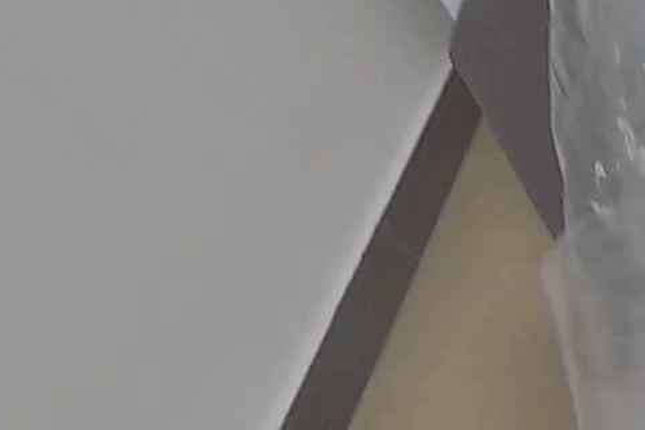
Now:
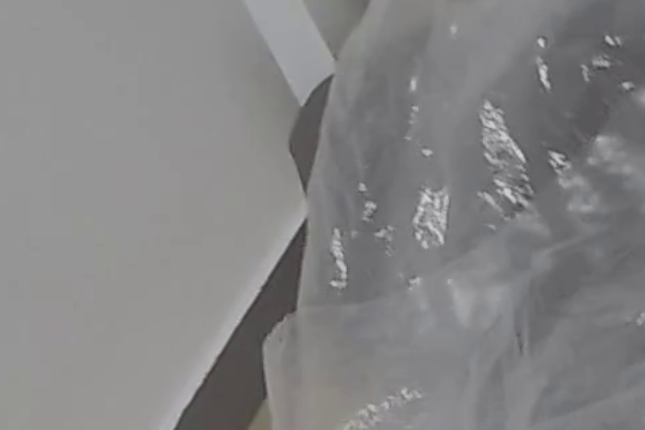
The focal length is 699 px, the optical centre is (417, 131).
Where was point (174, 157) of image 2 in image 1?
[304, 67]
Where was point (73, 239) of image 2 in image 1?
[221, 156]
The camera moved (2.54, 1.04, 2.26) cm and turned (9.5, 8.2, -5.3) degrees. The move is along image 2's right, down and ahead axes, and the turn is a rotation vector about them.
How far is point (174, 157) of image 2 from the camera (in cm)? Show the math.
Same point in image 1: (304, 67)
Lens distortion: too large to triangulate
Depth ≈ 69.8 cm
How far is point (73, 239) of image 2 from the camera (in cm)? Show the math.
Same point in image 1: (221, 156)
Lens distortion: too large to triangulate
Depth ≈ 59.0 cm
